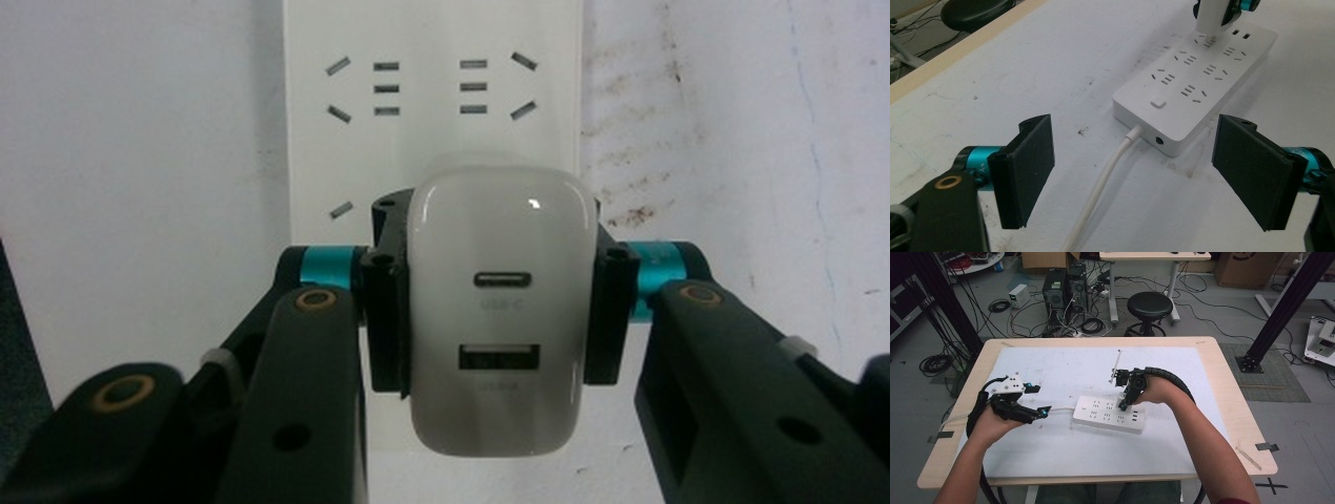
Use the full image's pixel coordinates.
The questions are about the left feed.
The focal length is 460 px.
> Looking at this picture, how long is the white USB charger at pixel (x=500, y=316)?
5.6cm end to end.
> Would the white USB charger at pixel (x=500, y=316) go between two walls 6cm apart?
yes
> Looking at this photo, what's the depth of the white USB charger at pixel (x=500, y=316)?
Roughly 8.3cm from the viewpoint.
